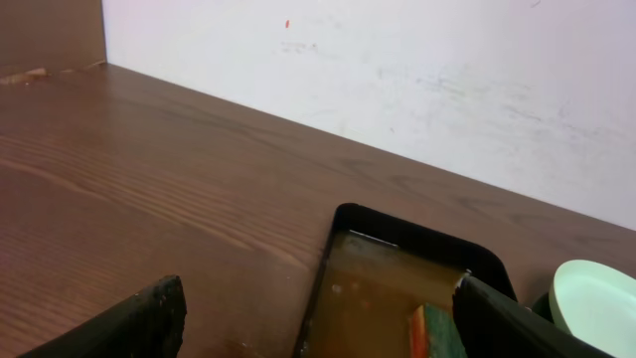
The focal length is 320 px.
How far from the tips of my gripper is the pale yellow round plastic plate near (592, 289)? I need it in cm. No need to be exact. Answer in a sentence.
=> The distance from the fingertips to the pale yellow round plastic plate near (592, 289) is 42 cm.
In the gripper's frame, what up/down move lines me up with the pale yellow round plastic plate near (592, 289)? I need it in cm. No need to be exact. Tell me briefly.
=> Shift 20 cm down.
